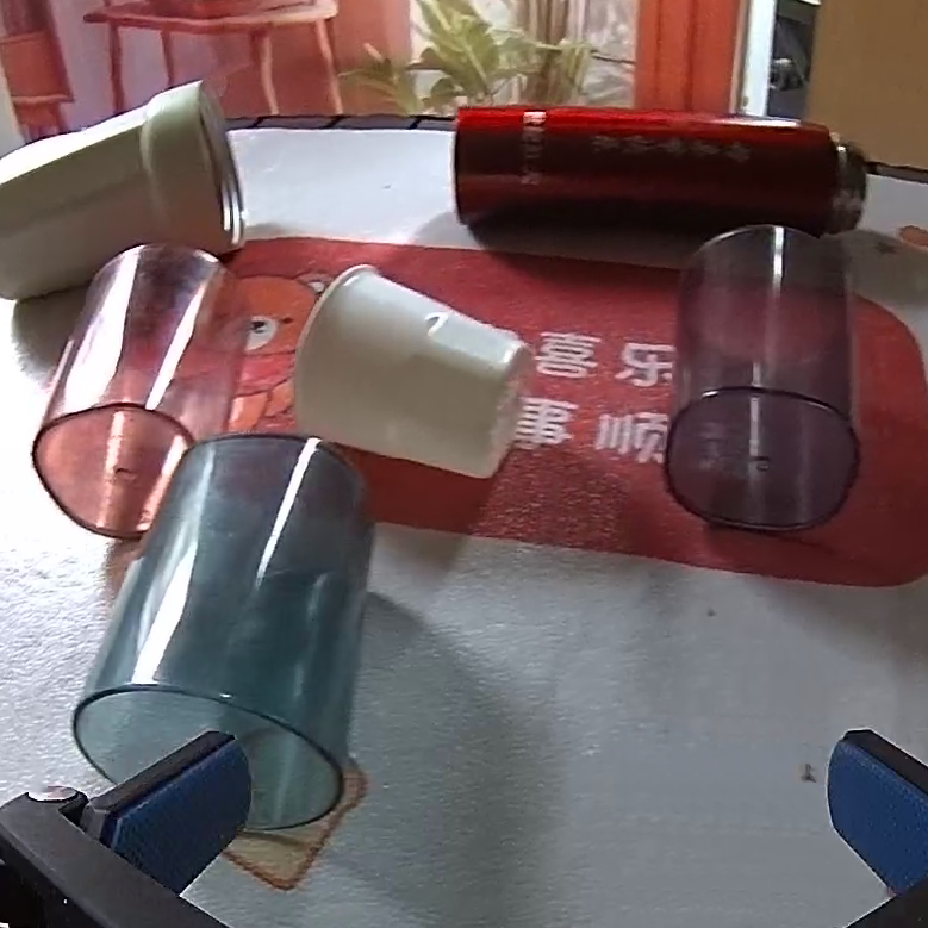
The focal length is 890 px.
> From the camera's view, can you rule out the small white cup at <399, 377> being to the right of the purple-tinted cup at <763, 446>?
Yes.
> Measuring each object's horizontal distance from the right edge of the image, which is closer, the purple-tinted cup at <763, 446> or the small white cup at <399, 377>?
The purple-tinted cup.
